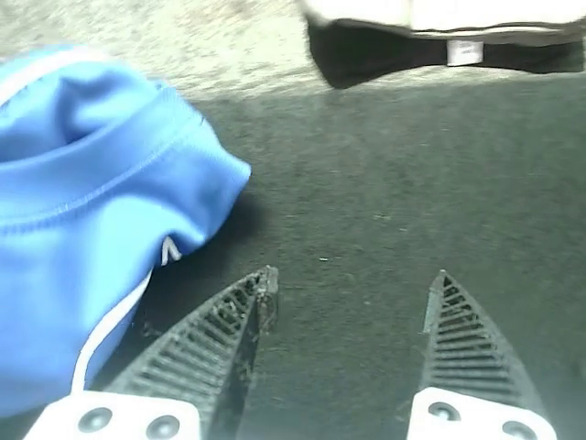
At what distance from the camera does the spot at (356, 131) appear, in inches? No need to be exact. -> Depth: 9 inches.
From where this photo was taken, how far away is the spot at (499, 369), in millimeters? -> Roughly 90 millimeters from the viewpoint.
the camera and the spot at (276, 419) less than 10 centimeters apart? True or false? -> False.
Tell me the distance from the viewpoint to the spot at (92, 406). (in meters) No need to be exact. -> Close to 0.08 meters.
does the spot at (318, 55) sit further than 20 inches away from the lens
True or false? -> False.
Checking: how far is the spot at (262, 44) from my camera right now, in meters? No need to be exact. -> It's roughly 0.23 meters from the lens.
